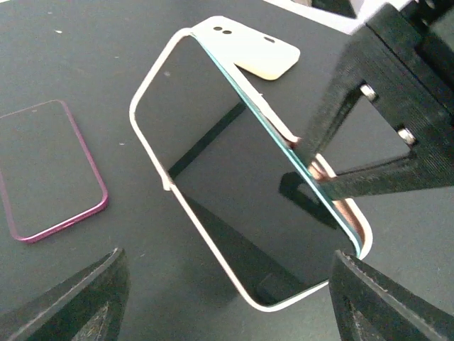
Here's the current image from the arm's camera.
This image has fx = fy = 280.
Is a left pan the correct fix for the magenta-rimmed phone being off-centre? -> yes
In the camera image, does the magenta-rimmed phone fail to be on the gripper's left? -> no
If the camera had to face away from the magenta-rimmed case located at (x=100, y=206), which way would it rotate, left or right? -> right
